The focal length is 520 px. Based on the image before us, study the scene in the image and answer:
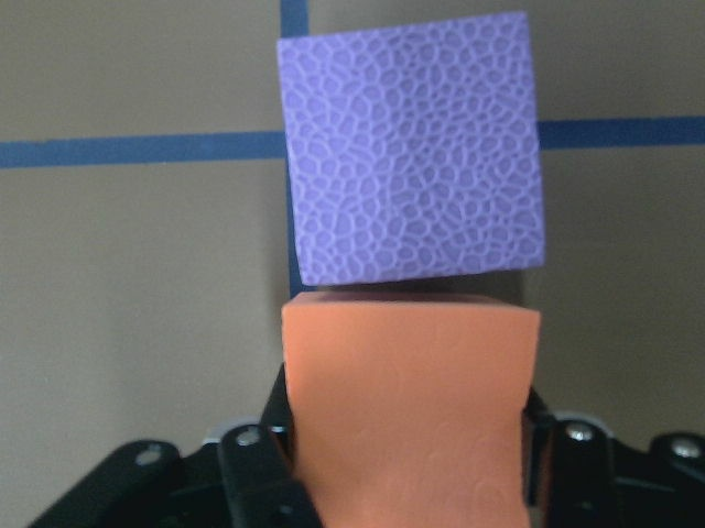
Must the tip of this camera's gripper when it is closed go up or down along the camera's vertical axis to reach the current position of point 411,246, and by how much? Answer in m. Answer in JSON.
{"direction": "up", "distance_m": 0.042}

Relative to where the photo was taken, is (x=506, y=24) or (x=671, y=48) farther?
(x=671, y=48)

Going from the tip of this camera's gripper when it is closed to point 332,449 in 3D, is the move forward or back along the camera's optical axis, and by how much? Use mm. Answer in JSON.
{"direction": "back", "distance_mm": 37}

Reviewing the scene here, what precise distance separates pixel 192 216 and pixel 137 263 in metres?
0.027

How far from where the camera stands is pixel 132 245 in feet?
0.621

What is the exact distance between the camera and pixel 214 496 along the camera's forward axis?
0.100 meters

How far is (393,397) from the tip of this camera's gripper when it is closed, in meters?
0.039

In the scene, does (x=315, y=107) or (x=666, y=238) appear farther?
(x=666, y=238)

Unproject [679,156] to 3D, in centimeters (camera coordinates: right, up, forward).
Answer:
(11.0, 3.7, 17.9)

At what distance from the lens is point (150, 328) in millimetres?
192

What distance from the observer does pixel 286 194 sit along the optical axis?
18.5 centimetres

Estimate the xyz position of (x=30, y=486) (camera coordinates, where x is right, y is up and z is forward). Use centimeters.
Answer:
(-12.9, -8.7, 19.9)

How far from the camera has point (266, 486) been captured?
8.8 centimetres

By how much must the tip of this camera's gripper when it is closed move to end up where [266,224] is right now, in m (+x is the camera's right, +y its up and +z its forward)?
(-0.046, 0.052, 0.027)

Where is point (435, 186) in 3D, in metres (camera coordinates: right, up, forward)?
(0.017, 0.018, 0.121)

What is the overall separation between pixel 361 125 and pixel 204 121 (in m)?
0.088

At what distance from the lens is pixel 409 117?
0.392 feet

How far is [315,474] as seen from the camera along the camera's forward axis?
0.399ft

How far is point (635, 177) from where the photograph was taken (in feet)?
0.591

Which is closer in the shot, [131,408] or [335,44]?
[335,44]

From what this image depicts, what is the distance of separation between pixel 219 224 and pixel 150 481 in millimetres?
108

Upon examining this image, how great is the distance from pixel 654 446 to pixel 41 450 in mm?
208

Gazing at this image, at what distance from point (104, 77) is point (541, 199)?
15.8 centimetres

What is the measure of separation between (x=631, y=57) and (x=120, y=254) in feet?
0.637

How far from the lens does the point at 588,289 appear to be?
0.184 m
